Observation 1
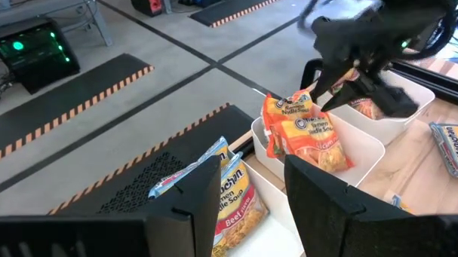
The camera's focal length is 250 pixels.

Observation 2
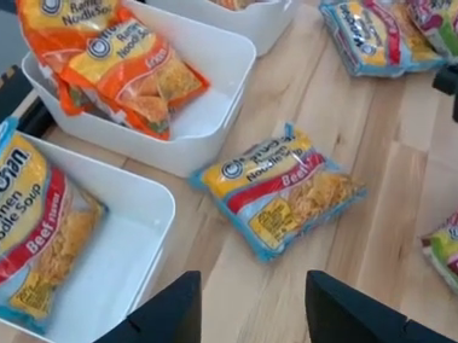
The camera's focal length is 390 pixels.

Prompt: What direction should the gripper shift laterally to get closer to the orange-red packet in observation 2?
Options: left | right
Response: left

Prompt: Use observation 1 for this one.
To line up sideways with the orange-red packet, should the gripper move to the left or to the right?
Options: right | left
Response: right

